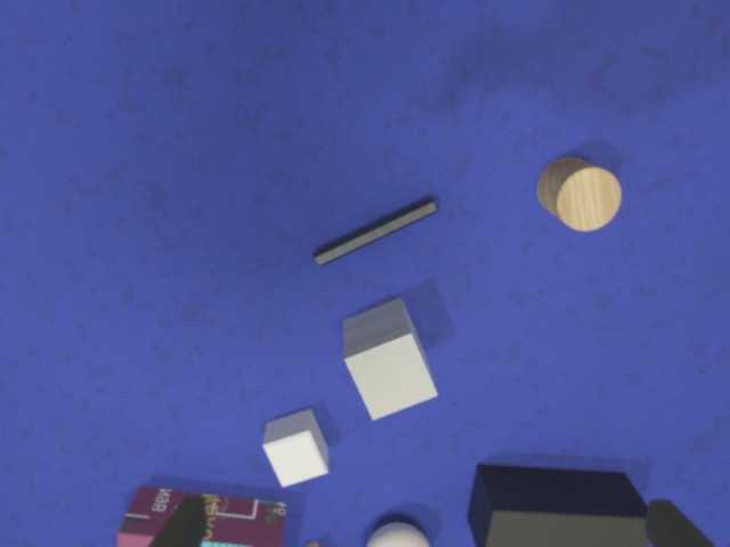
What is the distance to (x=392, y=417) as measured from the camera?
14.01 inches

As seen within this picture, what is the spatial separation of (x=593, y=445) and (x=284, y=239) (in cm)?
22.1

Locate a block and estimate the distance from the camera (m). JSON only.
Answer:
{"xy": [387, 359], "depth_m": 0.292}

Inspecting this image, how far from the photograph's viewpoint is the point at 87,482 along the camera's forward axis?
360 mm

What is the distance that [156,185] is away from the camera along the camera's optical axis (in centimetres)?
30.4

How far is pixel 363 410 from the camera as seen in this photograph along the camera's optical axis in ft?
1.159

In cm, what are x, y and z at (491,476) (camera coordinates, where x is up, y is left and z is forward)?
(-11.8, -7.3, 35.8)

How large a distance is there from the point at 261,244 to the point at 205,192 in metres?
0.038

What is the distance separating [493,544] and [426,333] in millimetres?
121

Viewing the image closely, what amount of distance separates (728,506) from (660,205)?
0.687 feet

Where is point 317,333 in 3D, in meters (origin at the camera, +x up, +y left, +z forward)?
(-0.033, 0.026, 0.336)

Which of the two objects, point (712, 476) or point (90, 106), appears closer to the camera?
point (90, 106)

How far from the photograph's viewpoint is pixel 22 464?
0.354m

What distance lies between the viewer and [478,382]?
13.81 inches

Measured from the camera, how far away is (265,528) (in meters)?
0.349

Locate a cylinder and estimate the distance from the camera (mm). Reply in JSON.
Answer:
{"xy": [578, 193], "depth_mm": 284}

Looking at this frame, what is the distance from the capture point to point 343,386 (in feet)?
1.140
